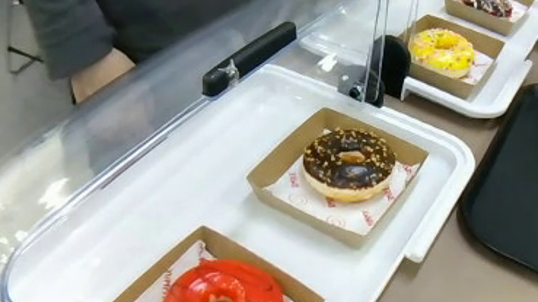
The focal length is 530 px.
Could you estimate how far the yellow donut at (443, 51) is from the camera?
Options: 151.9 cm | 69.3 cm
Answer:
69.3 cm
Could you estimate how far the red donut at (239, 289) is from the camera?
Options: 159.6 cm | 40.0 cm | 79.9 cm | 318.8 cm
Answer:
40.0 cm
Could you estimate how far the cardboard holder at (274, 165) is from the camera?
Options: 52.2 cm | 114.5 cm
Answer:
52.2 cm
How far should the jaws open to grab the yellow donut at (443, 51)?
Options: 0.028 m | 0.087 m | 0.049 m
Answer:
0.087 m
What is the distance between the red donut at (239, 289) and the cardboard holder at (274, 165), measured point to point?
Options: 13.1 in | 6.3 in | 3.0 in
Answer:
6.3 in
